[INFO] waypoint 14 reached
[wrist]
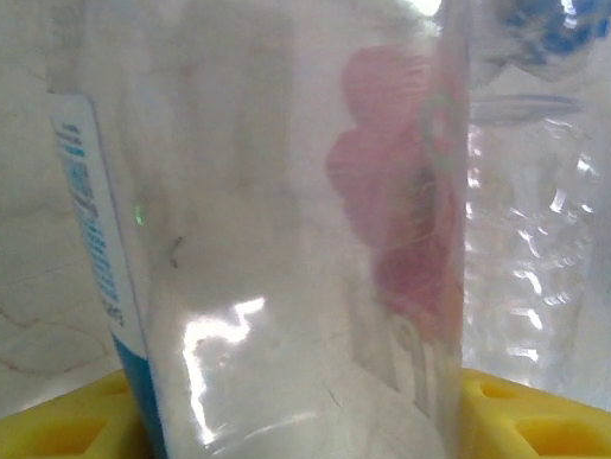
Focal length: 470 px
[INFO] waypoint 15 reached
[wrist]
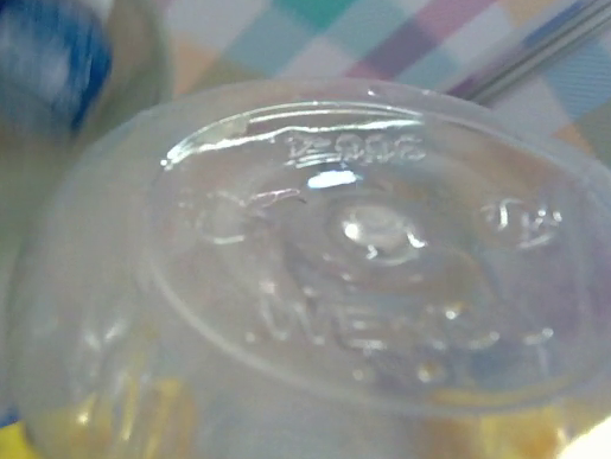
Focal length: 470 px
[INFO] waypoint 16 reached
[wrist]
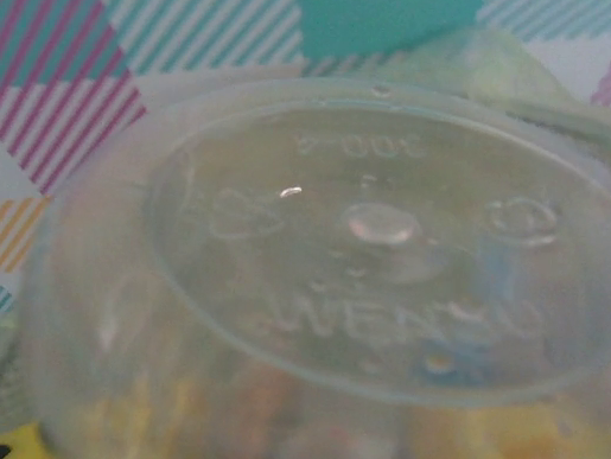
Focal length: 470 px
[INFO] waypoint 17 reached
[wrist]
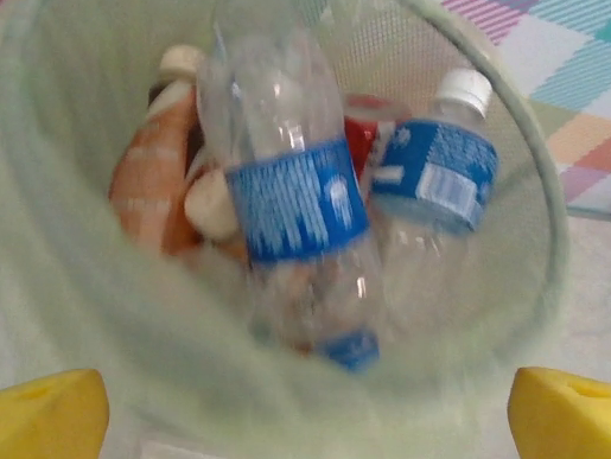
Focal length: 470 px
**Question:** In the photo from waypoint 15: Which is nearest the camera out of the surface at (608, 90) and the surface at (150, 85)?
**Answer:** surface at (150, 85)

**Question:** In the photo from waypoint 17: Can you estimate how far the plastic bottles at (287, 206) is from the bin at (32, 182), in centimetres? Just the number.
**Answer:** 8.7

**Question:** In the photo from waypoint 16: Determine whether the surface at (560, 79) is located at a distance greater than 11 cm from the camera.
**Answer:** yes

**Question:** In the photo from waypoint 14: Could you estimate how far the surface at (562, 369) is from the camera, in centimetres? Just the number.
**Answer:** 26.8

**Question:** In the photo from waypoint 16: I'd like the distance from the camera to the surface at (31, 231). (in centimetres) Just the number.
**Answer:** 33.4

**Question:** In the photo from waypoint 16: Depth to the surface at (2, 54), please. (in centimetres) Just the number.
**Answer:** 21.7

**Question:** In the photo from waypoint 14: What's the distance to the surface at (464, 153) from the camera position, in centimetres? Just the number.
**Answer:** 18.1

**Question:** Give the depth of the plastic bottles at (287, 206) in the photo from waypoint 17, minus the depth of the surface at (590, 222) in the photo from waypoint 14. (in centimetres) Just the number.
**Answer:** -8.1

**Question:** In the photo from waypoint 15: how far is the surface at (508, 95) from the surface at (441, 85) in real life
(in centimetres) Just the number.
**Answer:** 11.8

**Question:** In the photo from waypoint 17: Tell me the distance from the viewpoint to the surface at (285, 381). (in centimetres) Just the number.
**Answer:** 13.6

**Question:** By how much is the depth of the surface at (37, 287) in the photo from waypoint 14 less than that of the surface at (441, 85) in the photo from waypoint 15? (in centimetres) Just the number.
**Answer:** 65.1

